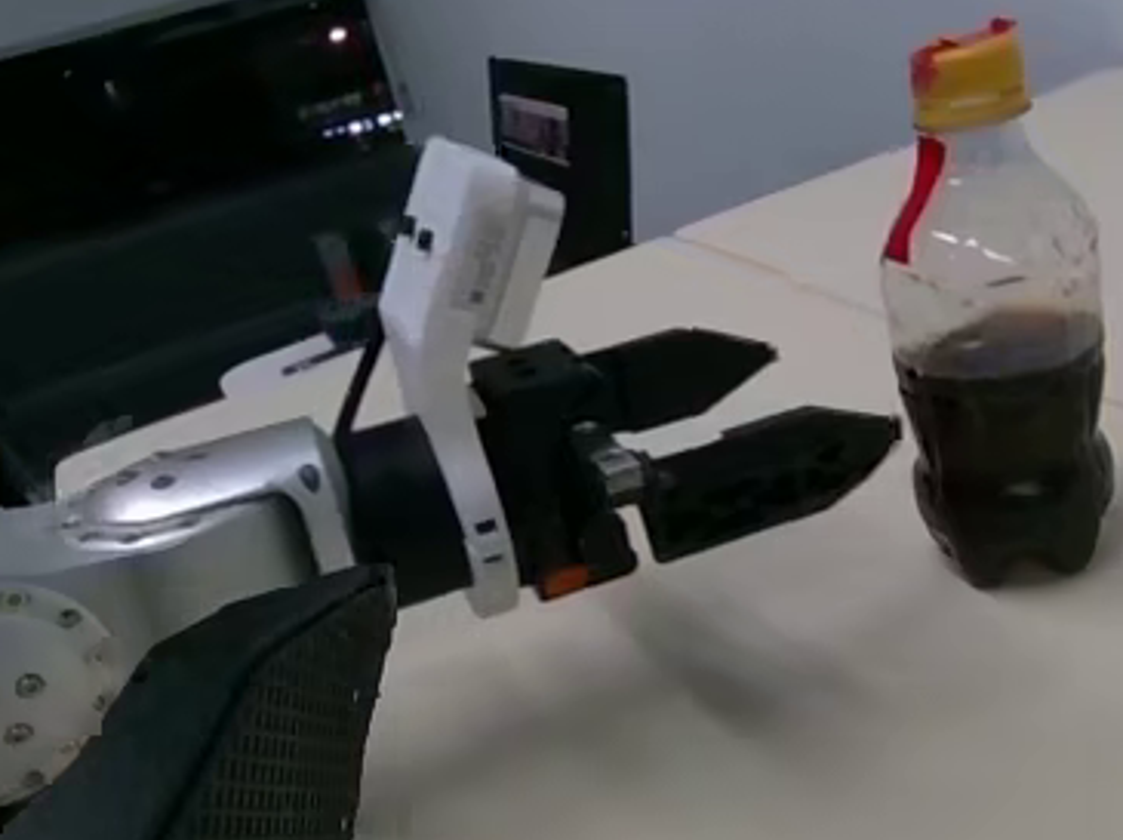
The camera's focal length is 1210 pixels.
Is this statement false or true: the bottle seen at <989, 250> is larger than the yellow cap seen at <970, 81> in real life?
true

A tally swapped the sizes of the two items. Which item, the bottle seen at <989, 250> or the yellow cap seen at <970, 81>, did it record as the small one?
the bottle

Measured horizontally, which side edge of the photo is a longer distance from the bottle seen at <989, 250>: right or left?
left

